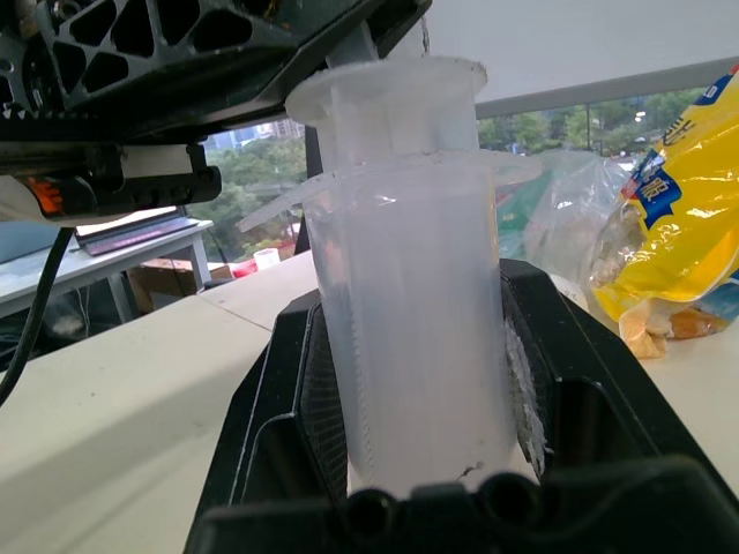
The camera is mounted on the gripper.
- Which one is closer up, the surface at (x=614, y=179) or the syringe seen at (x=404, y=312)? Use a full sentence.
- Between the surface at (x=614, y=179) and the syringe seen at (x=404, y=312), the one closer to the camera is the syringe seen at (x=404, y=312).
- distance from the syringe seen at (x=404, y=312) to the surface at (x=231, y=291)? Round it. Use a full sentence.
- The vector from the syringe seen at (x=404, y=312) to the surface at (x=231, y=291) has a length of 57 centimeters.
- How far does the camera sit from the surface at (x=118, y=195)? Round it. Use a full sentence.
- In this image, the depth of the surface at (x=118, y=195) is roughly 10 centimeters.
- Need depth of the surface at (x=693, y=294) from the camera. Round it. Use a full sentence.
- The distance from the camera to the surface at (x=693, y=294) is 30 centimeters.
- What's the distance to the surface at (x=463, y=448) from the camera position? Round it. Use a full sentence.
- The distance between the lens and the surface at (x=463, y=448) is 8 centimeters.
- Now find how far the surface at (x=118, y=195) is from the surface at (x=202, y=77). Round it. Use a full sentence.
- Going straight from the surface at (x=202, y=77) to the surface at (x=118, y=195) covers 5 centimeters.
